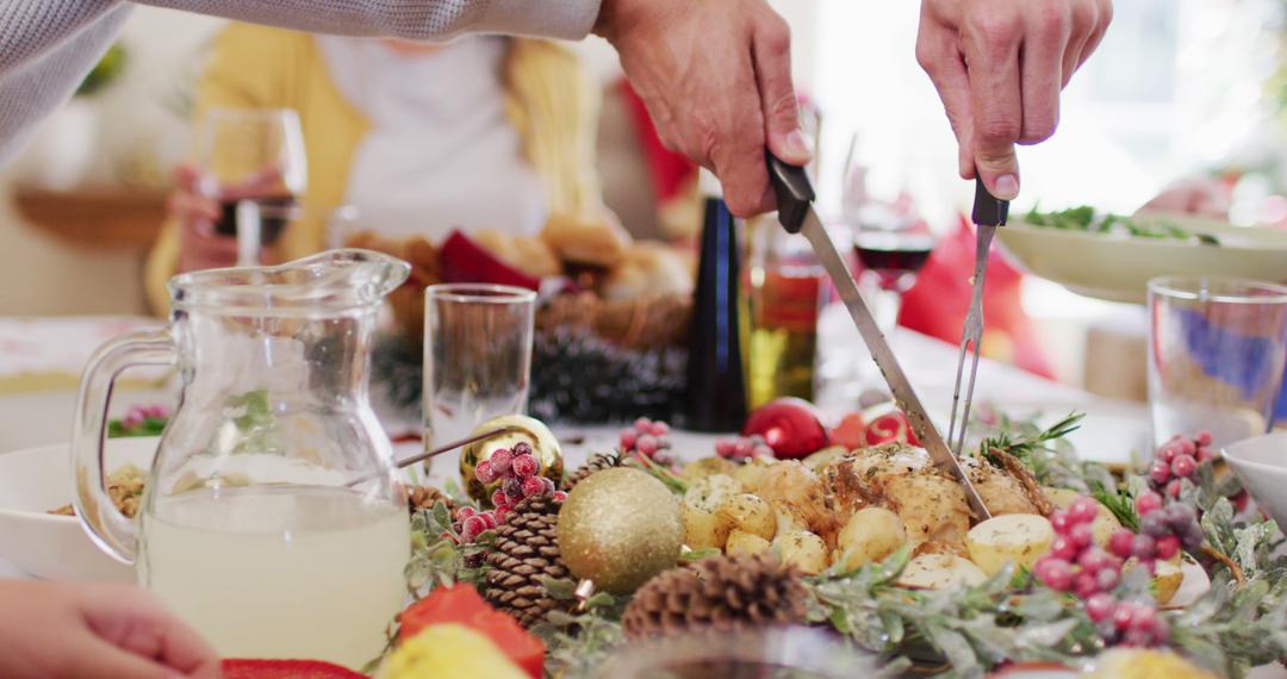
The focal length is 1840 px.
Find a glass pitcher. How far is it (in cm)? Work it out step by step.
Location: (261, 462)
Edges: (254, 269), (273, 655)
Size in the image = sqrt((273 - 254)^2 + (655 - 269)^2) = 386 px
Real size ≈ 21.2 cm
Distance = focal length * real size / size in the image = 1840 * 21.2 / 386 = 101.1 cm
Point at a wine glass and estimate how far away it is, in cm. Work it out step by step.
Location: (883, 238)
Edges: (855, 138), (890, 330)
Size in the image = sqrt((890 - 855)^2 + (330 - 138)^2) = 195 px
Real size ≈ 18.6 cm
Distance = focal length * real size / size in the image = 1840 * 18.6 / 195 = 175.5 cm
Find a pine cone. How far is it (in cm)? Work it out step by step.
Location: (717, 597)
Edges: (626, 610), (803, 585)
Size in the image = sqrt((803 - 626)^2 + (610 - 585)^2) = 179 px
Real size ≈ 9.3 cm
Distance = focal length * real size / size in the image = 1840 * 9.3 / 179 = 95.6 cm
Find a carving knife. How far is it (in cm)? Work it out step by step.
Location: (869, 330)
Edges: (769, 154), (980, 518)
Size in the image = sqrt((980 - 769)^2 + (518 - 154)^2) = 421 px
Real size ≈ 27.6 cm
Distance = focal length * real size / size in the image = 1840 * 27.6 / 421 = 120.6 cm
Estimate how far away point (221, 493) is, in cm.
100.9
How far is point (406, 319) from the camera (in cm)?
164.8
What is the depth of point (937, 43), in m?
1.220
